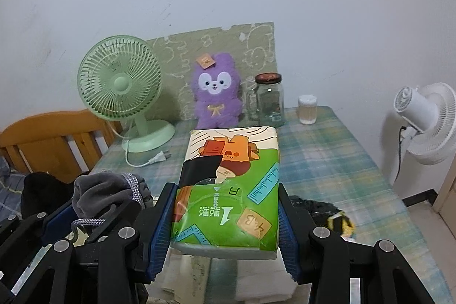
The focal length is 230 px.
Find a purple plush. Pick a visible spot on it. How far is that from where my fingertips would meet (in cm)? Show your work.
Where the fingertips would meet: at (225, 194), depth ≈ 12.9 cm
Purple plush: at (216, 84), depth ≈ 61.2 cm
Forward = object depth - fingertip depth = 61.2 - 12.9 = 48.3 cm
Right of the fingertips ≈ -2.1 cm
Down from the fingertips ≈ -16.5 cm
Total distance = sqrt(forward^2 + right^2 + down^2) = sqrt(48.3^2 + (-2.1)^2 + (-16.5)^2) = 51.1 cm
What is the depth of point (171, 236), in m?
0.096
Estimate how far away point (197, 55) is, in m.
0.658
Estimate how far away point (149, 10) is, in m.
0.587
